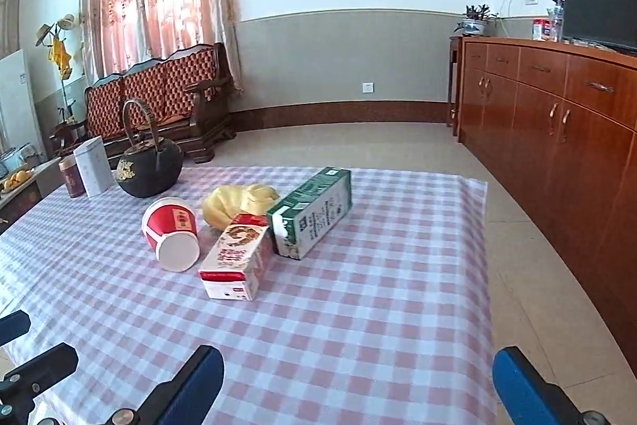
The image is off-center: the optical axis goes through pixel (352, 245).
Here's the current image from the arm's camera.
Can you work out the 3D position of the red paper cup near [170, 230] relative to the camera? Please use x right, y down, z forward and give the numbers in millimeters.
(-209, -28, 320)
